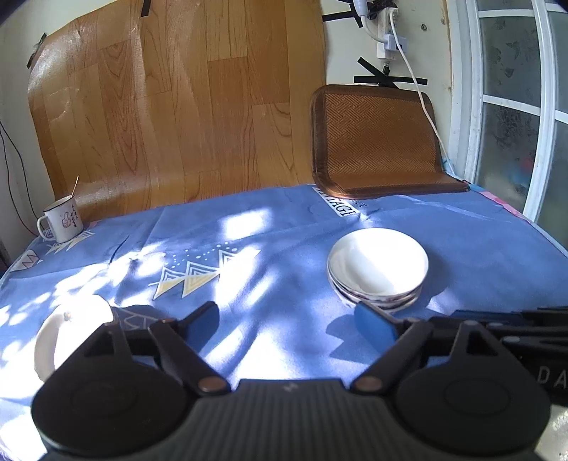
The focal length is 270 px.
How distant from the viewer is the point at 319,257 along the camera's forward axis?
0.326 meters

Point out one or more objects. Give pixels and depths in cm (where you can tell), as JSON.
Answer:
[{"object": "white plate", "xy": [71, 330], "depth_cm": 20.6}, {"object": "white enamel mug", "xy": [60, 219]}, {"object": "brown woven mat", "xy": [380, 142], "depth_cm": 60.1}, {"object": "wood-pattern sheet", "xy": [177, 123], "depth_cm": 52.5}, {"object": "blue tablecloth", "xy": [270, 227], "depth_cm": 41.0}, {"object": "window", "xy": [514, 106]}]

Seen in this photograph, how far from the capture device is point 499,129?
515 millimetres

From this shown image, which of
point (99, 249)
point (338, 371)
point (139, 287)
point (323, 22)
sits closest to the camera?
point (338, 371)

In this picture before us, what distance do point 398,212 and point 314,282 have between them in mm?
213

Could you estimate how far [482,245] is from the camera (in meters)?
0.324

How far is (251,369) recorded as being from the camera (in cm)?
20.0

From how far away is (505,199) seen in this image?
579 mm

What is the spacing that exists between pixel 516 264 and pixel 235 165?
23.75 inches

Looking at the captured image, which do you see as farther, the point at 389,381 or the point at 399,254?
the point at 399,254

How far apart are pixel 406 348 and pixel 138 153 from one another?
66.0cm

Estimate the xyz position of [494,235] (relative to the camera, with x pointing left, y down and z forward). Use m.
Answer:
(-0.338, -0.013, 0.344)

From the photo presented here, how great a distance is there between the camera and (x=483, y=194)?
48.8cm

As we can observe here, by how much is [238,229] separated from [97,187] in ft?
1.492

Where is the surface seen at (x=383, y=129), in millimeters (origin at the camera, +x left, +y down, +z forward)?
(-232, -285, 589)

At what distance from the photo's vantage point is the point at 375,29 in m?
0.471

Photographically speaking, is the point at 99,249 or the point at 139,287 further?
the point at 99,249

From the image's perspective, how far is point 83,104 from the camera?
0.422m
